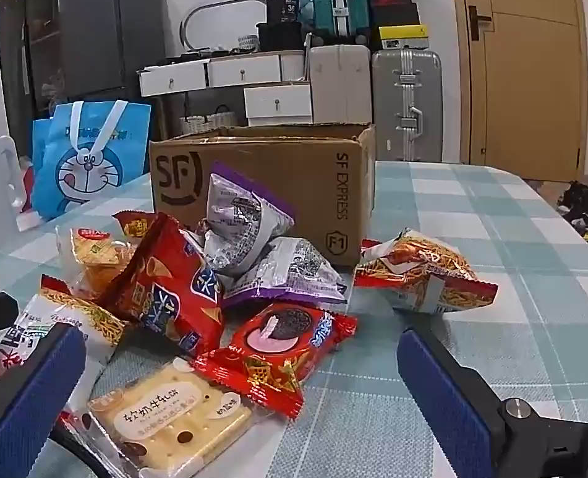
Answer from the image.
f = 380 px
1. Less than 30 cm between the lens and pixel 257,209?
Yep
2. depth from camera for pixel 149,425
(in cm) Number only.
14.3
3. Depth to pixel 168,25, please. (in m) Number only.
2.214
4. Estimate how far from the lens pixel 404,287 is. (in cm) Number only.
21.2
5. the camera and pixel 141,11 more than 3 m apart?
Nope
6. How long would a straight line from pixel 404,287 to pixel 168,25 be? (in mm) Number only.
2656
